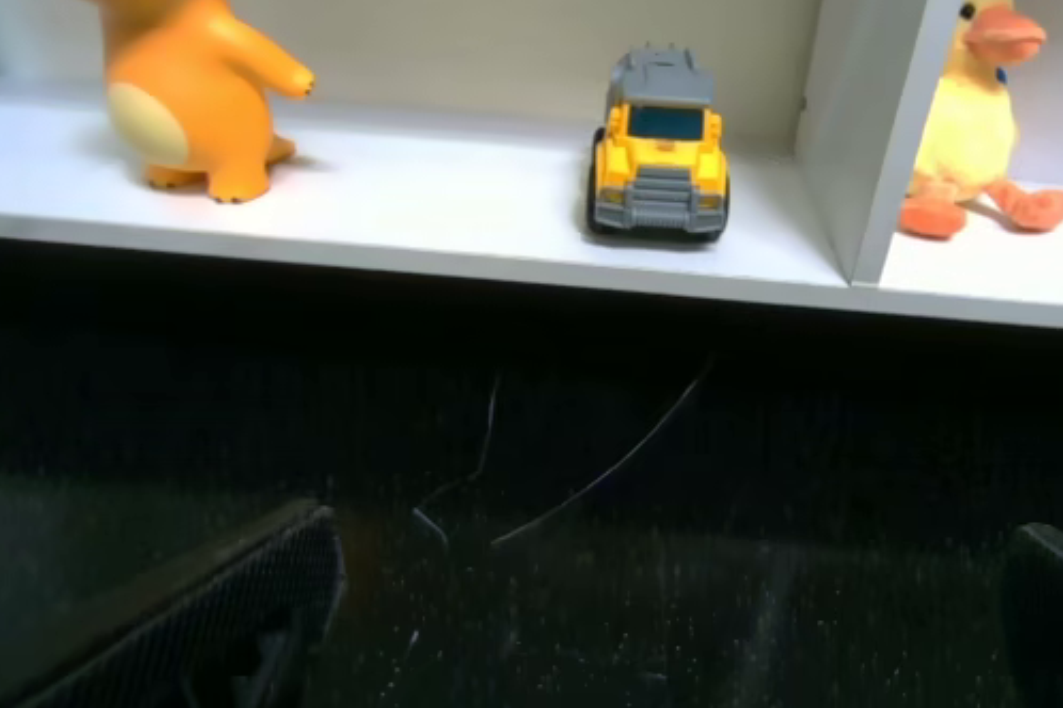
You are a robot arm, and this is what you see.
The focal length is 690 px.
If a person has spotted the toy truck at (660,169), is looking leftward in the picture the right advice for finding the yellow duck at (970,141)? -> no
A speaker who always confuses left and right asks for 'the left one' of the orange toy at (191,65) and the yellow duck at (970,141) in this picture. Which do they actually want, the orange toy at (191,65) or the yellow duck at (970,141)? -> the yellow duck
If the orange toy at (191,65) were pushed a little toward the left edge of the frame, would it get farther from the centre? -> yes
